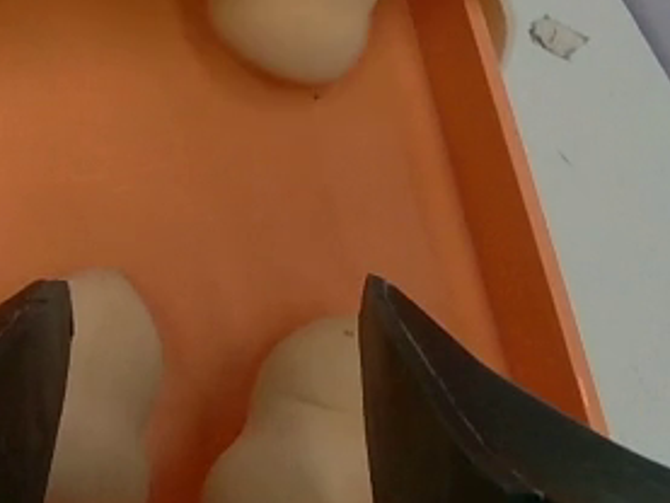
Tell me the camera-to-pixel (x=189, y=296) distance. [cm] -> 21.1 centimeters
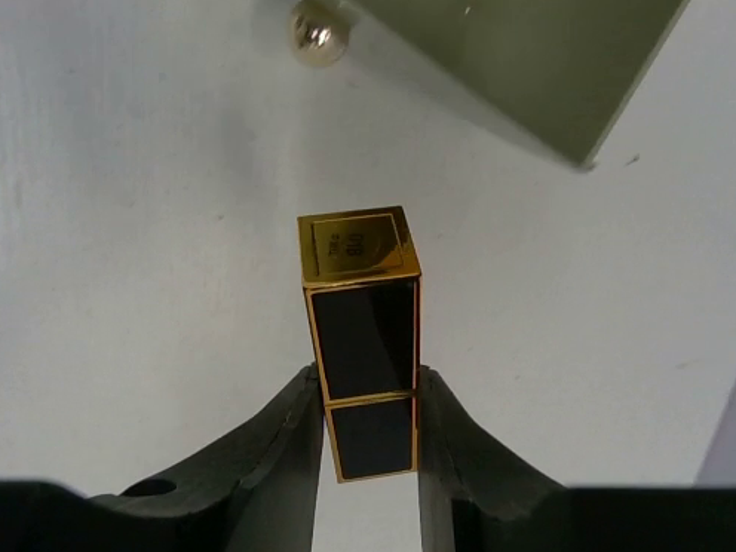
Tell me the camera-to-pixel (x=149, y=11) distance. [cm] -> 24.5 centimeters
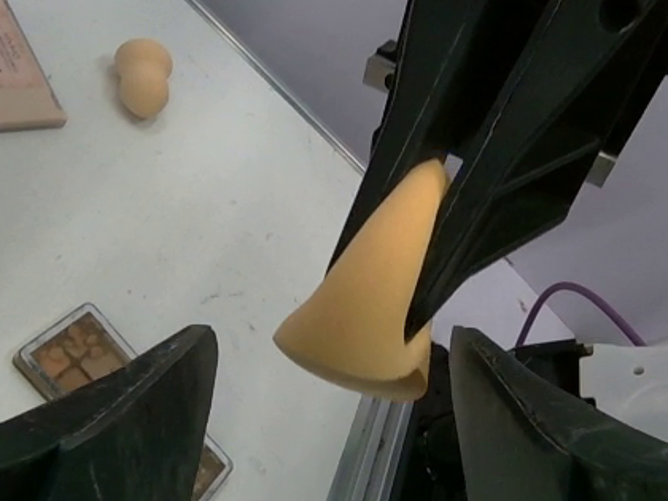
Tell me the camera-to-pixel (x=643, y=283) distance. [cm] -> 68.8 centimeters
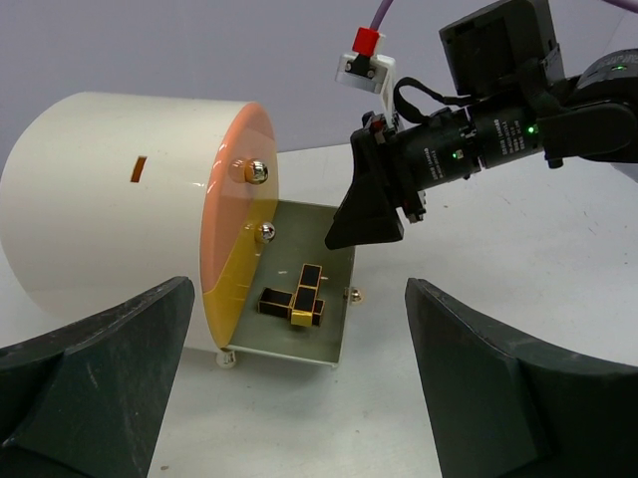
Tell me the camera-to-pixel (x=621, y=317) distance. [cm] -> 49.8 centimeters
